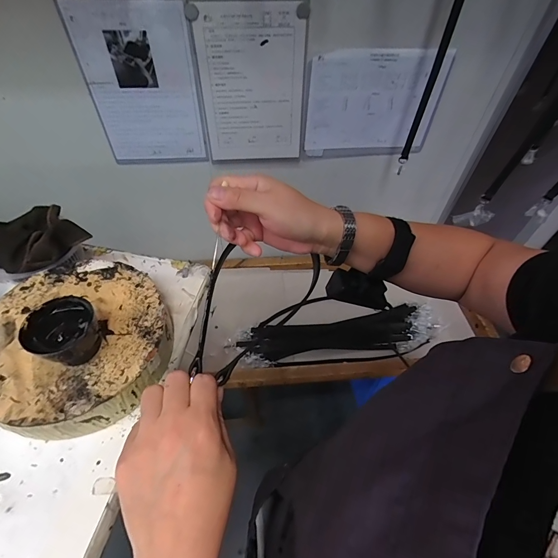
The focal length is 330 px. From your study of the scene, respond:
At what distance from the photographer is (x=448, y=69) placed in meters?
0.717

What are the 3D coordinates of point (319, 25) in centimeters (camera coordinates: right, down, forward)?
(9.7, -60.0, 78.1)

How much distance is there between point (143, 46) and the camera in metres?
0.614

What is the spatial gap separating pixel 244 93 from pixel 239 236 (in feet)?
1.716

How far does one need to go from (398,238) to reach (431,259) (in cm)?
4.8

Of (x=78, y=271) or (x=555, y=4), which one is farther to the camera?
(x=555, y=4)

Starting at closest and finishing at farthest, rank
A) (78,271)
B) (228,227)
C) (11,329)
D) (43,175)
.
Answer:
(228,227) < (11,329) < (78,271) < (43,175)

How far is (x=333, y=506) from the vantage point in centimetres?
20.2

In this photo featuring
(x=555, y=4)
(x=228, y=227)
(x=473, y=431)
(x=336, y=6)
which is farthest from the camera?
(x=336, y=6)

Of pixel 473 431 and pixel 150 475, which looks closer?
pixel 473 431

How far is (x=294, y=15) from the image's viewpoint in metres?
0.600

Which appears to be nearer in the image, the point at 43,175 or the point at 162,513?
the point at 162,513

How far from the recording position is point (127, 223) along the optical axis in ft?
2.859

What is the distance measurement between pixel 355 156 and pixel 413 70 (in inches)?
8.23

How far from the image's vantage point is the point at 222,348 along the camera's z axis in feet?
2.963

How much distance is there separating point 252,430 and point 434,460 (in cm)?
117.9

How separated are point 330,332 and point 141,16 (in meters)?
0.800

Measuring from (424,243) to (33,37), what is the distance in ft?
2.460

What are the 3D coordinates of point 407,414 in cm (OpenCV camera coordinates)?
(8.2, 8.6, 21.0)

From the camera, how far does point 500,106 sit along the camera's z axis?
2.508ft

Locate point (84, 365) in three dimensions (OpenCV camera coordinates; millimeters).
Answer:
(-199, 88, 336)

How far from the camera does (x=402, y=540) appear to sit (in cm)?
15.1

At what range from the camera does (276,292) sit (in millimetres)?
1011
